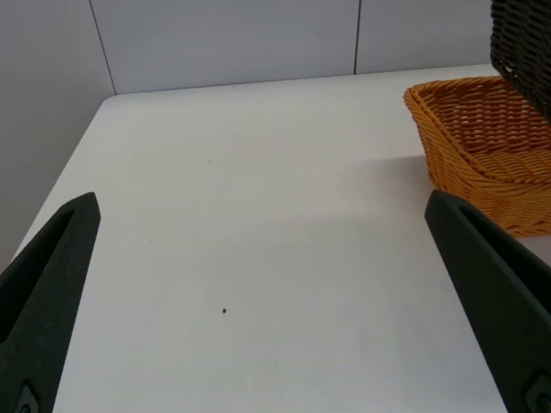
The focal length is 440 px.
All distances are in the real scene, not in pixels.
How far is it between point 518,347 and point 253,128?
0.539 metres

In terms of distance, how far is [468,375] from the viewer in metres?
0.315

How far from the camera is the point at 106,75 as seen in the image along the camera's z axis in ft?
2.261

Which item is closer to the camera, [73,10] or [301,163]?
[301,163]

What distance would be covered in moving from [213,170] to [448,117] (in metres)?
0.269

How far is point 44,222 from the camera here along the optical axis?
0.460 m

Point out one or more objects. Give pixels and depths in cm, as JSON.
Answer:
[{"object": "orange basket", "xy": [501, 150], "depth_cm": 51.4}]

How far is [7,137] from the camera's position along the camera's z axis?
0.738 meters

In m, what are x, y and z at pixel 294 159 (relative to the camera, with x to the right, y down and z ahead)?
(0.021, -0.057, 0.539)

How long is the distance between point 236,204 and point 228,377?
0.673 ft

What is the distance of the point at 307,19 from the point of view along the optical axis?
2.191ft

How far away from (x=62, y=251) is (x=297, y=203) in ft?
1.280

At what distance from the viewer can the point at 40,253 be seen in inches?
3.56

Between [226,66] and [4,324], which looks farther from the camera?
[226,66]

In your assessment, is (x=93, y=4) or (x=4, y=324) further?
(x=93, y=4)

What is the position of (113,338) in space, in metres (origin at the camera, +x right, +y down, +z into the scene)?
(-0.133, 0.107, 0.341)

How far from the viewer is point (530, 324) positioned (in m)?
0.083

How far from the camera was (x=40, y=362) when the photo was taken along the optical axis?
75 mm
